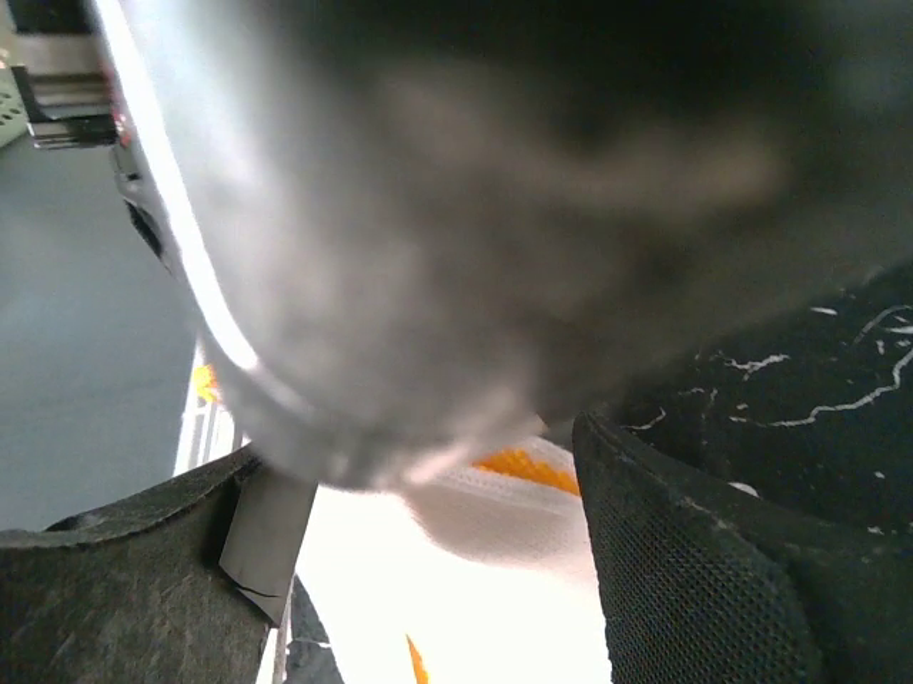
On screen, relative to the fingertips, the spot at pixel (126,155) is higher.
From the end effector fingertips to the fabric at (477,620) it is 9 centimeters.
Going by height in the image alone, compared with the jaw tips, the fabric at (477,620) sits lower.
